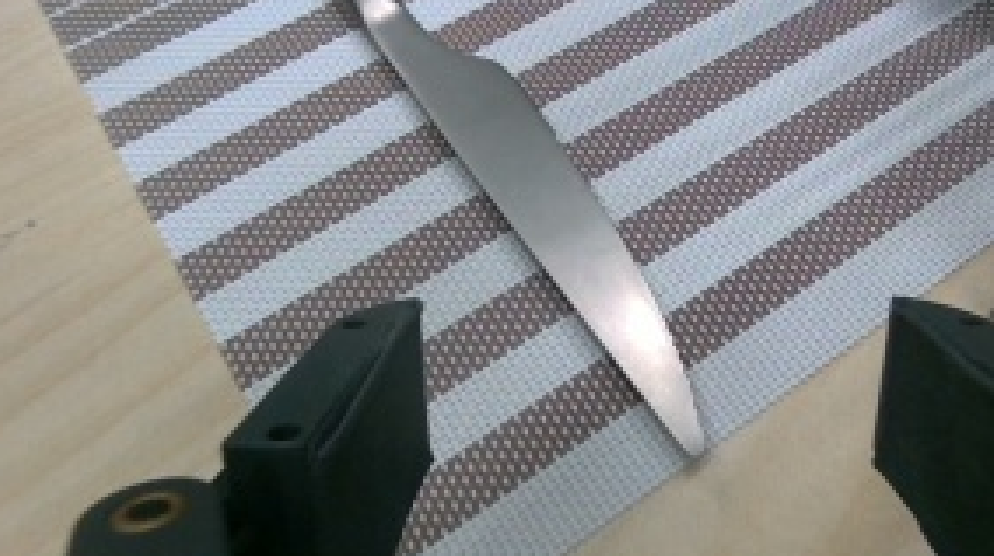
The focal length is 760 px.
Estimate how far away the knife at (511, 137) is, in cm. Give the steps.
True span ~ 2.0 cm
Endpoints: (470, 170), (542, 115)
Span in pixels = sqrt((542 - 470)**2 + (170 - 115)**2) = 91 px
Depth = focal length * true span / span in pixels = 760 * 2.0 / 91 = 16.7 cm
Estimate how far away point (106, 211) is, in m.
0.161
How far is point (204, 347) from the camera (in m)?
0.148
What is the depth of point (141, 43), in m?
0.180
